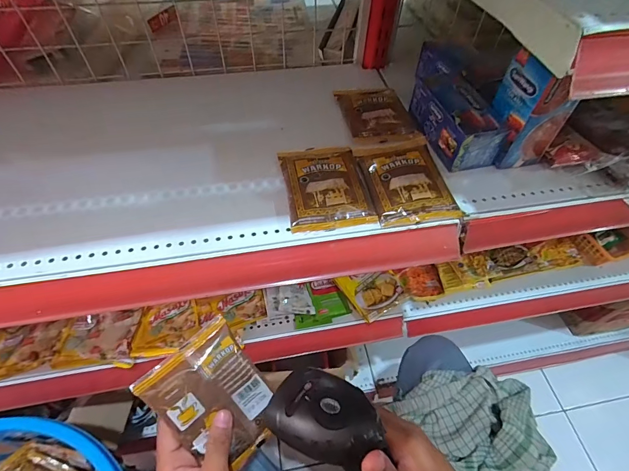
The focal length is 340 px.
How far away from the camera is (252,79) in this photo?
576 millimetres

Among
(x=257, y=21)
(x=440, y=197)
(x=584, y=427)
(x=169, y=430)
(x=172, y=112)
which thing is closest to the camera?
(x=169, y=430)

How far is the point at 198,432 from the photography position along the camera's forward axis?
0.320 metres

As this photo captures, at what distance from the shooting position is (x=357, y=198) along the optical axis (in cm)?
38.9

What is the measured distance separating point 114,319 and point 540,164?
26.27 inches

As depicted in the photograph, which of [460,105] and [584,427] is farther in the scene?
[584,427]

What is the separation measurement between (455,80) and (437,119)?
0.229 feet

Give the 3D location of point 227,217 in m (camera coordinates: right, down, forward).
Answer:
(-0.097, -0.020, 0.383)

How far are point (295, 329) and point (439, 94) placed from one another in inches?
16.54

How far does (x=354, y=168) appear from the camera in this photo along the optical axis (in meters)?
0.419

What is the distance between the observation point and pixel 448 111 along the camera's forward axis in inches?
16.19

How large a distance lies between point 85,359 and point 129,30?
1.862ft

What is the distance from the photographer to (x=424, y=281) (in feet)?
2.194

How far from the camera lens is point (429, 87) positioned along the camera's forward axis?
1.445 feet

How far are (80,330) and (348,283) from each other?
1.463 feet

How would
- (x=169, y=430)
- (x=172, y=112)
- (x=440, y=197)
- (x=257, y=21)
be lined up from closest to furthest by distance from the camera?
1. (x=169, y=430)
2. (x=440, y=197)
3. (x=172, y=112)
4. (x=257, y=21)

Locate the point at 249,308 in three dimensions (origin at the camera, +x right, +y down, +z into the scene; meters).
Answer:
(-0.111, 0.124, 0.588)

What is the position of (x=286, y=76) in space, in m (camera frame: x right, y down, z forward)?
(-0.048, -0.271, 0.585)

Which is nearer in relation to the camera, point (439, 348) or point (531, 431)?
point (531, 431)

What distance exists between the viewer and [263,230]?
0.375 metres

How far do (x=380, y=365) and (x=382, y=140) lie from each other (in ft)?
2.222

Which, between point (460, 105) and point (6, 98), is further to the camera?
point (6, 98)

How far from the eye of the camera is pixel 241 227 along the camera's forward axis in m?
0.377
